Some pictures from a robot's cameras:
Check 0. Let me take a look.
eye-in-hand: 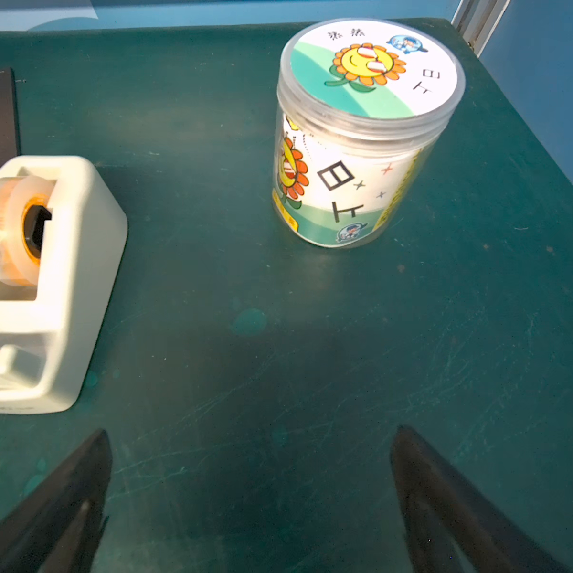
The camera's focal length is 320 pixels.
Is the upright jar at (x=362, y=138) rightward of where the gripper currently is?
yes
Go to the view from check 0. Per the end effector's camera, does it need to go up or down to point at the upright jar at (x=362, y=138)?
up
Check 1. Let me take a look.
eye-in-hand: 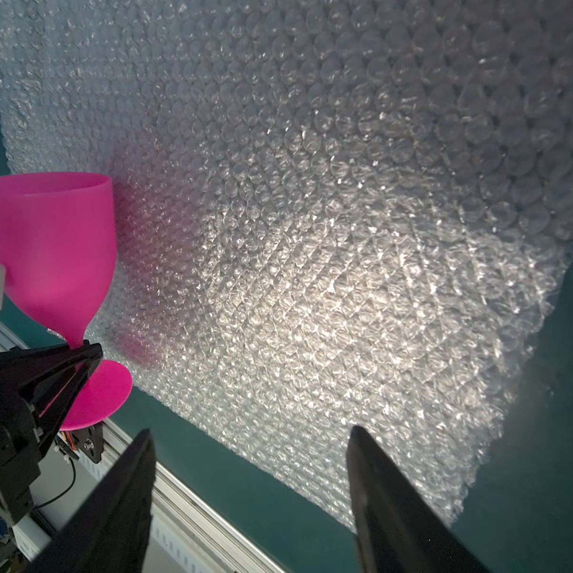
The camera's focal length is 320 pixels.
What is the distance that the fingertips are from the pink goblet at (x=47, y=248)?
16.0cm
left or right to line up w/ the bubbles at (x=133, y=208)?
left
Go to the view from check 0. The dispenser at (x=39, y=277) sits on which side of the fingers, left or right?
left
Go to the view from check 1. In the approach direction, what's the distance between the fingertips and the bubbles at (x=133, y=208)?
17.0cm
